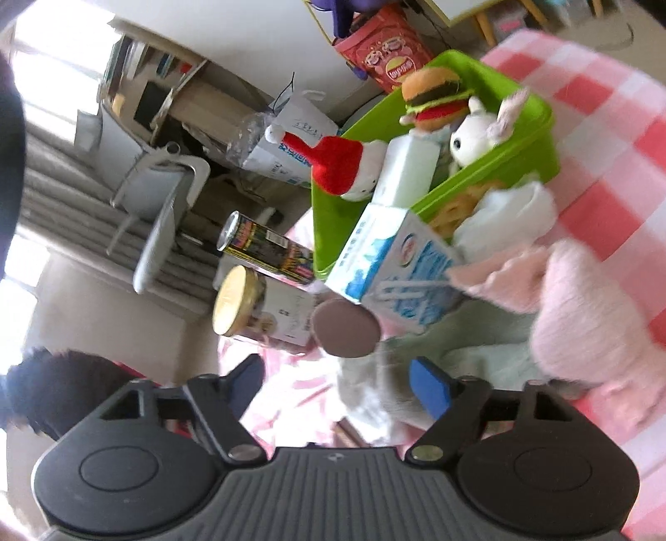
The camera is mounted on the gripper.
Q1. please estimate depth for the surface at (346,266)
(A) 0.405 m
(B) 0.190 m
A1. (B)

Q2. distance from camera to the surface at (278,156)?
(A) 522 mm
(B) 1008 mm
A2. (B)

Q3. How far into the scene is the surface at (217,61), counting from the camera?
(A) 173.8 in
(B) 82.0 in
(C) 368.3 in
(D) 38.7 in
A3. (D)

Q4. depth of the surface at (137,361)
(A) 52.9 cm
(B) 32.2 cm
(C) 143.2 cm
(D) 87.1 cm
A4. (C)

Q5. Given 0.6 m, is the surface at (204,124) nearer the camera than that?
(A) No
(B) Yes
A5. (A)

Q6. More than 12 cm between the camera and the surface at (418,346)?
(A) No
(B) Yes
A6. (B)

